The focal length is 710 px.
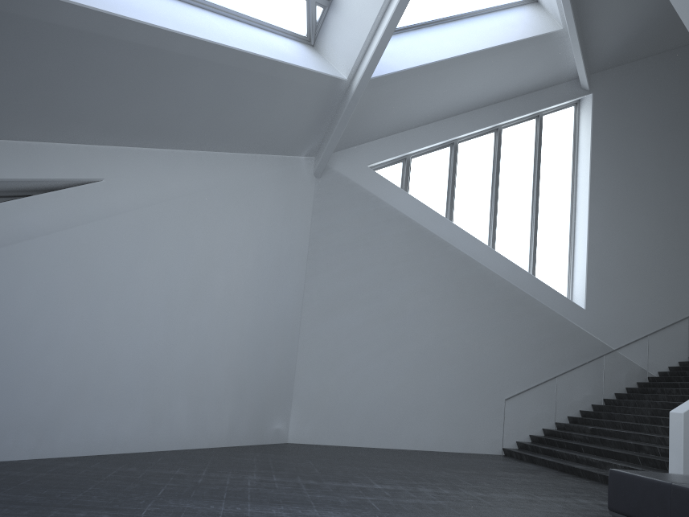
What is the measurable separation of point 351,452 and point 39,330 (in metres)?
6.76

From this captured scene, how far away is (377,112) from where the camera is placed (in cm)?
1525

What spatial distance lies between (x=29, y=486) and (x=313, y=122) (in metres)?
9.05

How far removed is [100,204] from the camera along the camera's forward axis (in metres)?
9.66

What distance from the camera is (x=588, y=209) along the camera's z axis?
60.4ft

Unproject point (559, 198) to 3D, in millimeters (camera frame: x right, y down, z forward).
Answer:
(5722, -1607, 18834)

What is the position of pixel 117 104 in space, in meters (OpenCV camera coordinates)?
(-2.99, -2.04, 9.52)

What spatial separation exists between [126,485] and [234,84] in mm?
6289

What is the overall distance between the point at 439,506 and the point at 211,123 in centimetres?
691

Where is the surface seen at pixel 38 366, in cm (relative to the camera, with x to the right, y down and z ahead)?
(-368, 130, 870)

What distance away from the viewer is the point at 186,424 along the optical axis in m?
11.3

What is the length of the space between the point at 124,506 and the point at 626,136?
17.2 metres

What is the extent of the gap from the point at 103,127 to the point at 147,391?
3814 millimetres

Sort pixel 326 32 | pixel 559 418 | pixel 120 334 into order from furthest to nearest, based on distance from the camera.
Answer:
pixel 559 418, pixel 326 32, pixel 120 334

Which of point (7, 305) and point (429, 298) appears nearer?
point (7, 305)

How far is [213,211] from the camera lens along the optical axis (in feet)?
39.2

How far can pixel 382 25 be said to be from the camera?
1275 centimetres

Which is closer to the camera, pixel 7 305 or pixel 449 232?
pixel 7 305

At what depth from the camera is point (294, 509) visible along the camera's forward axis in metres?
6.73

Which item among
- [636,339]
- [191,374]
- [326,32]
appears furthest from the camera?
[636,339]

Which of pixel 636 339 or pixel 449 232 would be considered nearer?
pixel 449 232

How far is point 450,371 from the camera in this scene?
16.1 metres

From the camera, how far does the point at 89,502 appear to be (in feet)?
20.4
